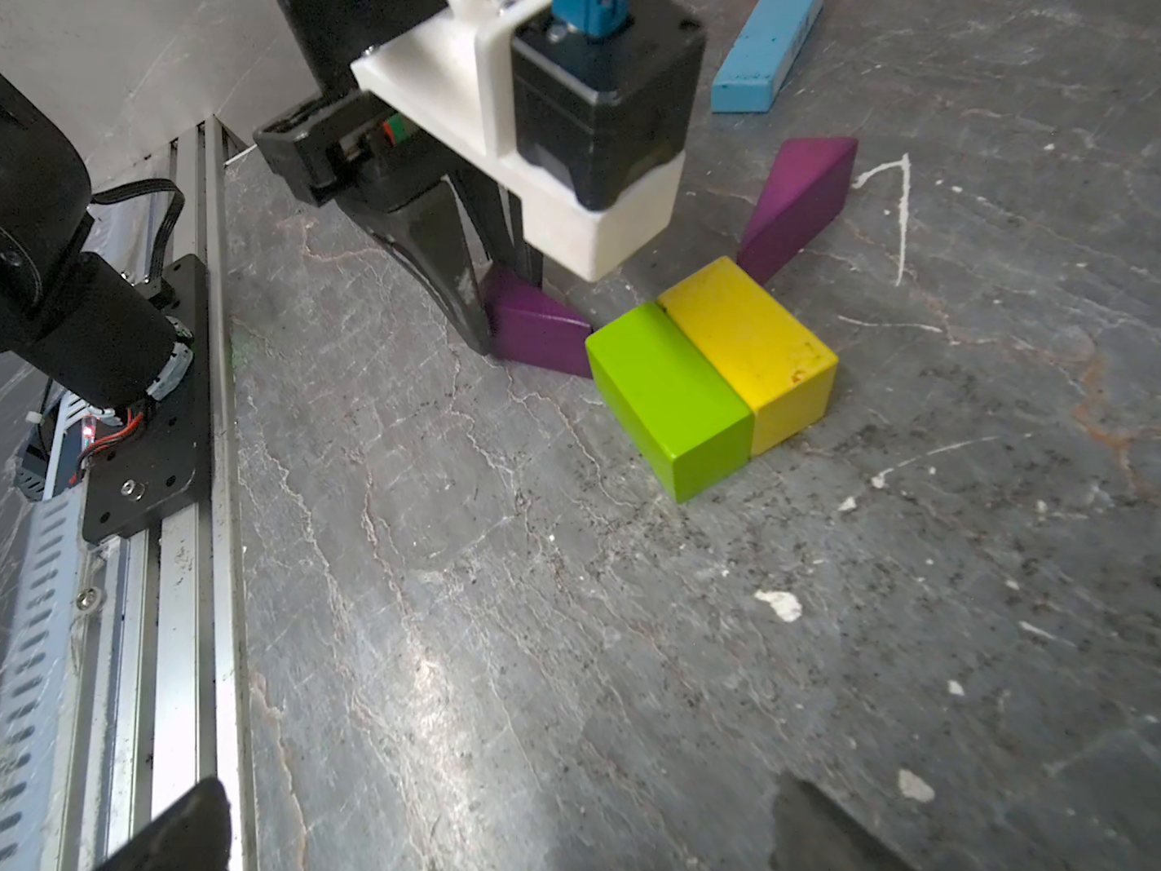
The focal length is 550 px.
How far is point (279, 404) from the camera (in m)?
0.291
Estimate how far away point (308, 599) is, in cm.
22.7
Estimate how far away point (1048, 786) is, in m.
0.132
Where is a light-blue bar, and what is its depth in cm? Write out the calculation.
Location: (767, 51)
Edge pixels: (736, 39), (792, 69)
Span in the image = √((792 − 736)² + (69 − 39)²) = 64 px
Physical span ≈ 3.3 cm
Depth = focal length × physical span ÷ span in the image = 550 × 3.3 ÷ 64 = 28.4 cm
